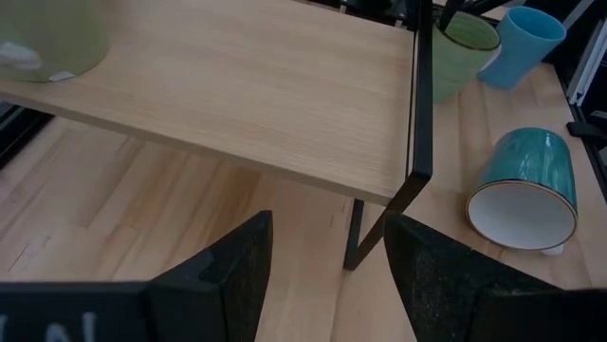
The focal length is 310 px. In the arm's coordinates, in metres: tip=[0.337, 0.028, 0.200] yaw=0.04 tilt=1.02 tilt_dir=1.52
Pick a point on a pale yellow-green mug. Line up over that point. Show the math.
Pale yellow-green mug: pixel (53, 38)
Spot straight below the gripper: (287, 338)
Error right in the image ≈ -0.165 m
Error up in the image ≈ 0.130 m
Image right, in the arm's axes = (cos(yaw), sin(yaw)) = (cos(0.04), sin(0.04)) = (0.999, 0.040)
Image up, in the arm's axes = (-sin(yaw), cos(yaw)) = (-0.040, 0.999)
Move = error right * image right + error up * image up = -0.165 * (0.999, 0.040) + 0.130 * (-0.040, 0.999) = (-0.170, 0.123) m
Target = tip + move = (0.337, 0.028) + (-0.170, 0.123) = (0.167, 0.151) m
Distance to move = sqrt((-0.170)^2 + 0.123^2) = 0.210 m
Lined up before the move (within 0.02 m)? 0.210 >= 0.02, so no
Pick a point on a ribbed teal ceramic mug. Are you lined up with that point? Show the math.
Ribbed teal ceramic mug: pixel (522, 205)
Spot straight below the gripper: (287, 338)
Error right in the image ≈ 0.233 m
Error up in the image ≈ 0.113 m
Image right, in the arm's axes = (cos(yaw), sin(yaw)) = (cos(0.04), sin(0.04)) = (0.999, 0.040)
Image up, in the arm's axes = (-sin(yaw), cos(yaw)) = (-0.040, 0.999)
Move = error right * image right + error up * image up = 0.233 * (0.999, 0.040) + 0.113 * (-0.040, 0.999) = (0.228, 0.122) m
Target = tip + move = (0.337, 0.028) + (0.228, 0.122) = (0.565, 0.150) m
Distance to move = sqrt(0.228^2 + 0.122^2) = 0.259 m
Lined up (within 0.02 m)? 0.259 >= 0.02, so no
